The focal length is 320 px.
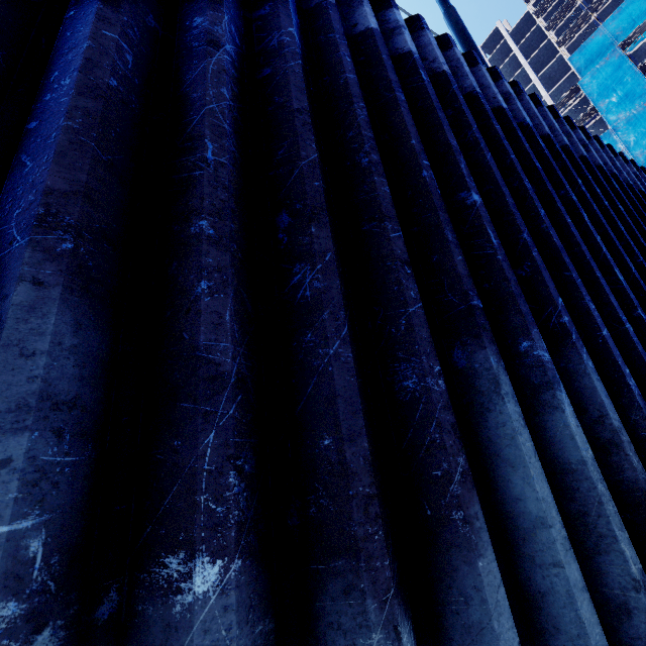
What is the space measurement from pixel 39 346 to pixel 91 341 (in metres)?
0.14

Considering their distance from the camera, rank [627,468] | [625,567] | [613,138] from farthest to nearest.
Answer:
[613,138] → [627,468] → [625,567]

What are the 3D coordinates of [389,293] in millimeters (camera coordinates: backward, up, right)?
(-1707, 157, 349)

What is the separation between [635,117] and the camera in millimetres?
33062

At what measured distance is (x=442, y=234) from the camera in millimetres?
2121

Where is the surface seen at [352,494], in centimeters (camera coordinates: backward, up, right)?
(-111, -59, 10)

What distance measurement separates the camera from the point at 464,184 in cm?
261

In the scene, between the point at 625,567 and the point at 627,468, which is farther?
the point at 627,468

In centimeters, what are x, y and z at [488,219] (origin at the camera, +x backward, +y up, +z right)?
(-249, 80, 127)

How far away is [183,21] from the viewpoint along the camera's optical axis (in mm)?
2002

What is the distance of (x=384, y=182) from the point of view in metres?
2.04

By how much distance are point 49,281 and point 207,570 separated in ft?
3.09

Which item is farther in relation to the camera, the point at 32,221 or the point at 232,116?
the point at 232,116

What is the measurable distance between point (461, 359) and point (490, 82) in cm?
437

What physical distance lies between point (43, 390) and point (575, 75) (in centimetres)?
6640

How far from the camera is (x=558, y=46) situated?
145ft

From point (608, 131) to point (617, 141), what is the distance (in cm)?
174

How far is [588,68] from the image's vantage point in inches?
1602

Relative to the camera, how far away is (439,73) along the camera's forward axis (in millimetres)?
3598

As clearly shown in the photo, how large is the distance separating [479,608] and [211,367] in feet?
4.24

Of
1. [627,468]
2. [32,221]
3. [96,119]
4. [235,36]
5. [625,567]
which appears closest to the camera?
[32,221]

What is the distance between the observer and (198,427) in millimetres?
984

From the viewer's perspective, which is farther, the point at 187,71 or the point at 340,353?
the point at 187,71
